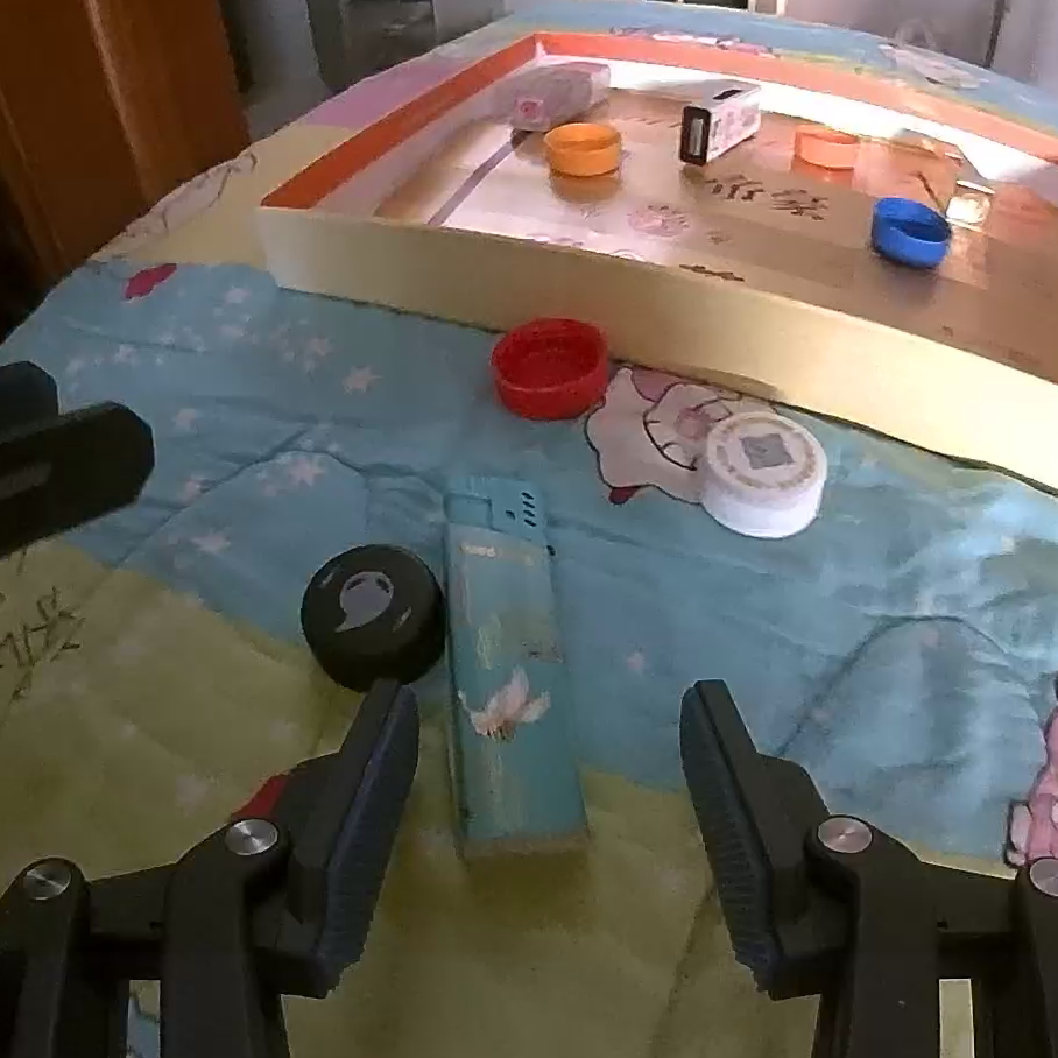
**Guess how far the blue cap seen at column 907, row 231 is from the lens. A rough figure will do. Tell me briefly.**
Estimated at 226 mm.

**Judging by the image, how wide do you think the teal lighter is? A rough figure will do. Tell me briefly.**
Best guess: 20 mm.

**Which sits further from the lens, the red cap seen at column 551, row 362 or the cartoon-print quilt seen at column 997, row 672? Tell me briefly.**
The red cap, by depth.

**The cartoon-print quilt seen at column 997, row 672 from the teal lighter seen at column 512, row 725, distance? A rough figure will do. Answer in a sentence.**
I'd say 103 mm.

